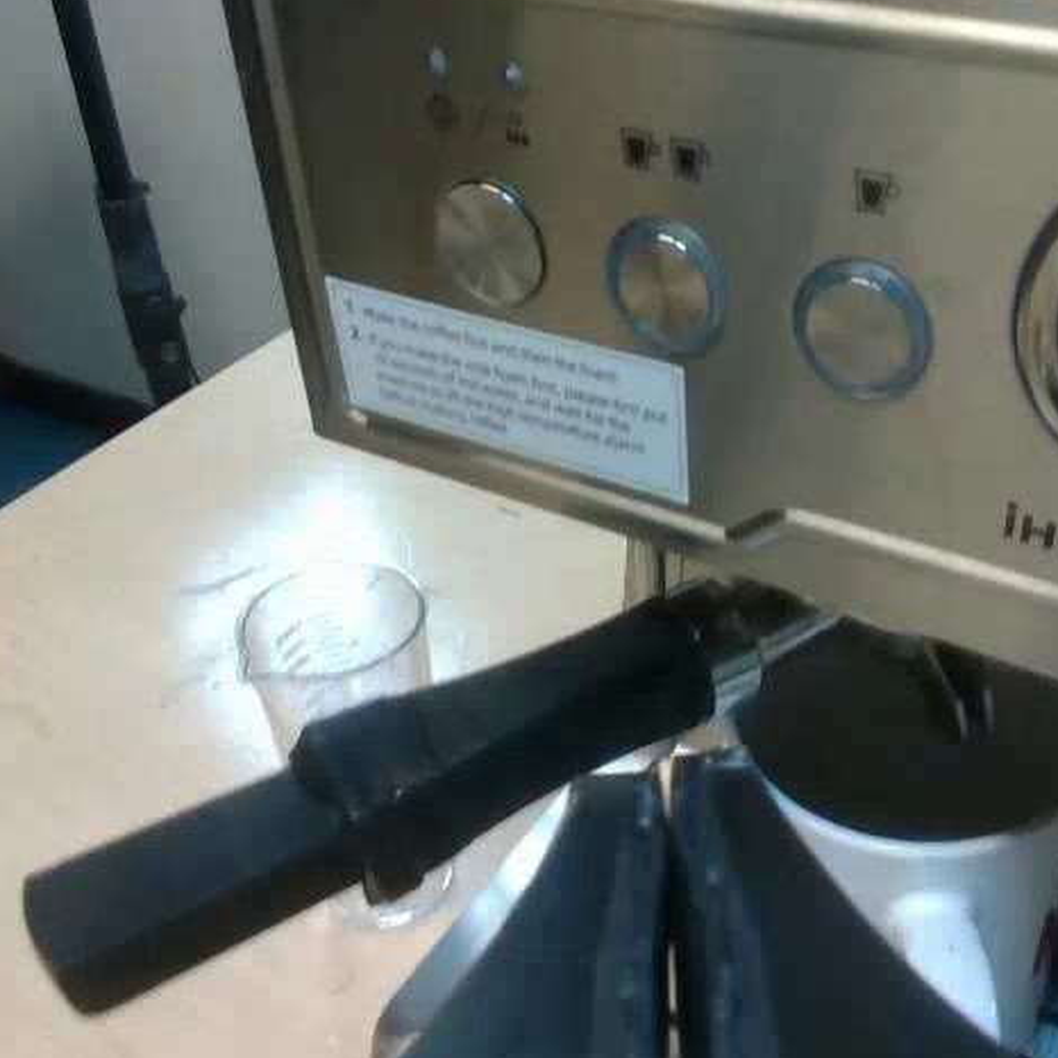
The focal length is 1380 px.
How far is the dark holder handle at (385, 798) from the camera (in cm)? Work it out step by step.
True size ≈ 12.0 cm
Edge pixels: (33, 939), (722, 664)
Apparent size = √((722 - 33)² + (939 - 664)²) = 742 px
Depth = focal length × true size / apparent size = 1380 × 12.0 / 742 = 22.3 cm
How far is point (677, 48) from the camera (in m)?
0.180
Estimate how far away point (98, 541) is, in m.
0.618
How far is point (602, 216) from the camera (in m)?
0.200
